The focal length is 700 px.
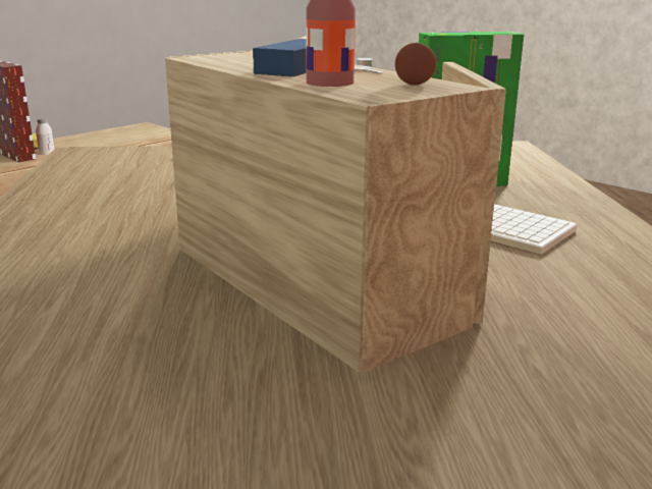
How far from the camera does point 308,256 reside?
2.478ft

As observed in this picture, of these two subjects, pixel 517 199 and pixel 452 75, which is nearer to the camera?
pixel 452 75

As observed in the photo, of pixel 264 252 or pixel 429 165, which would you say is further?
pixel 264 252

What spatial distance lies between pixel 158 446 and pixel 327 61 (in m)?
0.404

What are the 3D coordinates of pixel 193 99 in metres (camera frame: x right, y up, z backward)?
(-0.169, 0.184, -0.893)

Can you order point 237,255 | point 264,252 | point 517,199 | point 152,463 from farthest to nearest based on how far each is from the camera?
point 517,199 > point 237,255 > point 264,252 > point 152,463

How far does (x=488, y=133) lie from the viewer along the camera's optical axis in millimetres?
730

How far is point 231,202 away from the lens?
870 mm

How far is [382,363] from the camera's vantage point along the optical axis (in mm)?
739

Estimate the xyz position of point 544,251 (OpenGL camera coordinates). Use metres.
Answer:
(0.319, -0.010, -1.025)

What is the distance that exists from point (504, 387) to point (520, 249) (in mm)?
380

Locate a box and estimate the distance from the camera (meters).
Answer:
(280, 58), 0.781 meters

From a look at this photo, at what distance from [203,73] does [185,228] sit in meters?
0.240

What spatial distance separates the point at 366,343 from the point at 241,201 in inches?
9.76

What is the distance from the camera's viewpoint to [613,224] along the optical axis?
3.749 feet

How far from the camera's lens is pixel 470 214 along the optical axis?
75.2 cm

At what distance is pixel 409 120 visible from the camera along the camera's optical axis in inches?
25.82

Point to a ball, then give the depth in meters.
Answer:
(415, 63), 0.709 meters

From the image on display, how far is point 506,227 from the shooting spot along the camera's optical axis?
107.8cm
